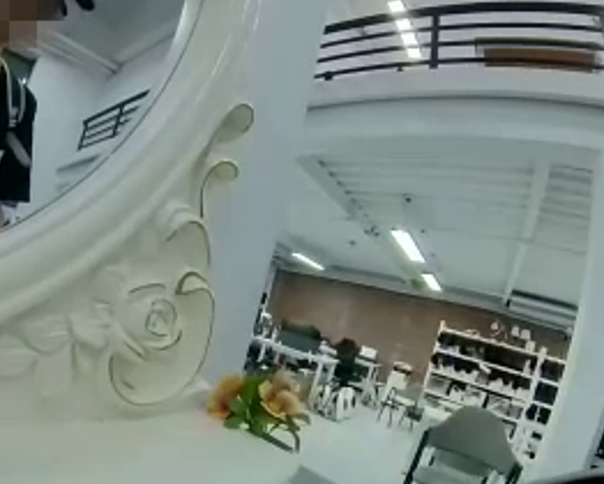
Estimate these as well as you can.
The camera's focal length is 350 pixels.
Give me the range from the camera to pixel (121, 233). 0.23 m
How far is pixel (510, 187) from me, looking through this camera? 3.23 m
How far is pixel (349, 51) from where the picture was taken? 3.34 m
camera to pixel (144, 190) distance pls 0.24 m
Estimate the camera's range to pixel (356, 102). 2.93 m
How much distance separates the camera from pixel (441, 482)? 1.45 m
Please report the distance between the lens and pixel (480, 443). 1.62 m
